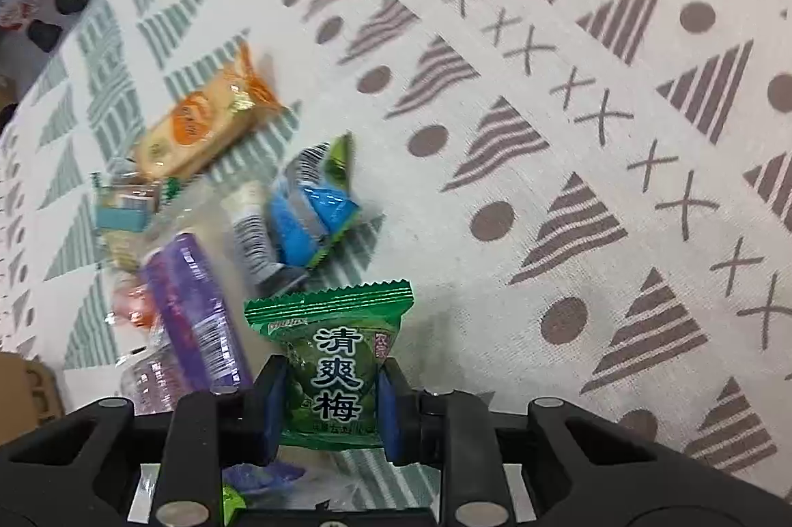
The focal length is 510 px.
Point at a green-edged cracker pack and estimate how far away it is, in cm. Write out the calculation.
Position in the image: (336, 336)
Edges: (327, 290), (345, 448)
Span in pixels = sqrt((345 - 327)^2 + (448 - 290)^2) = 159 px
True span: about 4.3 cm
Depth = focal length * true span / span in pixels = 510 * 4.3 / 159 = 13.8 cm
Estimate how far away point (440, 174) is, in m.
0.20
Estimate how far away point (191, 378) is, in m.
0.19
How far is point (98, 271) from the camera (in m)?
0.32
